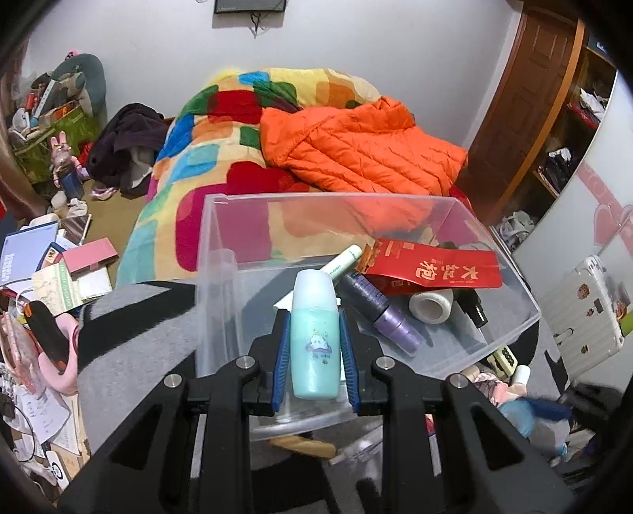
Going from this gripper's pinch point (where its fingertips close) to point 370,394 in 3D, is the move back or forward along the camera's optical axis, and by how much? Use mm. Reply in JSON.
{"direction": "back", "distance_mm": 65}

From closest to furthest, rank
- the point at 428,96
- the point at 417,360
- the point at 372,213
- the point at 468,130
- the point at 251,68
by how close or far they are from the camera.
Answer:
1. the point at 417,360
2. the point at 372,213
3. the point at 251,68
4. the point at 428,96
5. the point at 468,130

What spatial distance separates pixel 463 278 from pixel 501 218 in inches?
60.81

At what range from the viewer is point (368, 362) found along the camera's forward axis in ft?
0.26

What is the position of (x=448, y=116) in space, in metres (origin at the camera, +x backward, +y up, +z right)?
(-1.685, 1.240, 1.176)

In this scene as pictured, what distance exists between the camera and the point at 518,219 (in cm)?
116.4

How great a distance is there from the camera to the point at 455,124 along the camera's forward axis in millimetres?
1756

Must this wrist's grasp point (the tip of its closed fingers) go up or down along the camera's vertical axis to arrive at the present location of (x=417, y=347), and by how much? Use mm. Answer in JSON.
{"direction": "down", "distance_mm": 39}

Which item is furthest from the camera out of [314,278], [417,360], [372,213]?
[372,213]

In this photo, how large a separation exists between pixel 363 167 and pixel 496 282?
1.189ft

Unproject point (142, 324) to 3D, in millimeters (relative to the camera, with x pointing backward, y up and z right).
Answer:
(-160, -58, -147)

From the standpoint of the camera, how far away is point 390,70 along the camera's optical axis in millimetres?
1306

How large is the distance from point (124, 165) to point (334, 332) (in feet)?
2.83

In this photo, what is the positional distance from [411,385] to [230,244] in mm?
185

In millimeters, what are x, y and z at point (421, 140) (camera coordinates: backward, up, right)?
(-521, 289, 262)

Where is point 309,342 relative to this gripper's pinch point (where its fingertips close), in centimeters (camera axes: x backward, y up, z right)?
(2.4, -0.5, -0.3)

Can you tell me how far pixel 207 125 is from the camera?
528 mm

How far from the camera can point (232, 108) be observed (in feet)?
1.83

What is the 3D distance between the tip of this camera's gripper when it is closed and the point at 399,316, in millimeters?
85

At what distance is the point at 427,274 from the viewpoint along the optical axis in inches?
7.66

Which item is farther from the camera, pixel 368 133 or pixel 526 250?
pixel 526 250

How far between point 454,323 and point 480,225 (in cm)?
10.4

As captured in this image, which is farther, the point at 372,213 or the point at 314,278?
the point at 372,213

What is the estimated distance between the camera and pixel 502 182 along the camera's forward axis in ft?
5.17

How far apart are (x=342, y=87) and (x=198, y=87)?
107.1cm

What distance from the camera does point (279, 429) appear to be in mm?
79

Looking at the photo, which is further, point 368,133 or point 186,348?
point 368,133
